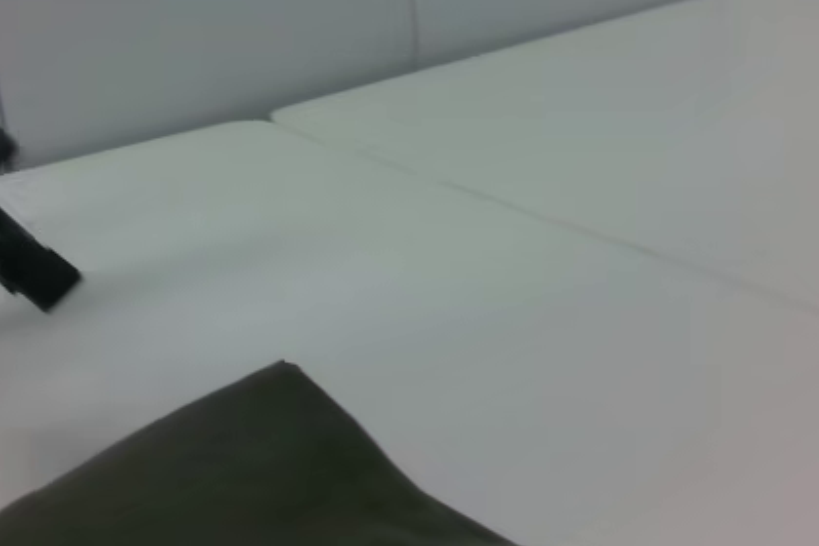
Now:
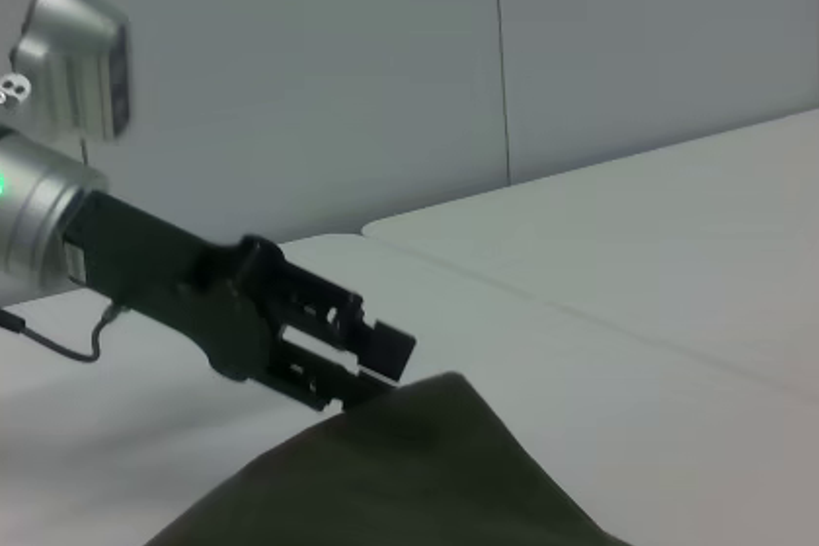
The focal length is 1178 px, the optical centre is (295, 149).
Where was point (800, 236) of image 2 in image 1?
[687, 115]
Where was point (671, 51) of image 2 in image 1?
out of view
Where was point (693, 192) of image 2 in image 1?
[590, 74]
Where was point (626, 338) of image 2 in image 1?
[516, 214]
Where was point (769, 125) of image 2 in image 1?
[668, 9]
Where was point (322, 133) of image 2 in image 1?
[229, 19]
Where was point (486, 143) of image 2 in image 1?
[393, 28]
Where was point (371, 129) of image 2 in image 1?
[278, 15]
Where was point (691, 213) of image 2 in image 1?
[587, 95]
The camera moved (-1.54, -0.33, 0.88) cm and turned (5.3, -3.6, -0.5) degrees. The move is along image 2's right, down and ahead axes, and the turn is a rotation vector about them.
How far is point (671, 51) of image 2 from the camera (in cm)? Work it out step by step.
Same point in image 1: out of view, so can't triangulate
Depth ≈ 114.8 cm
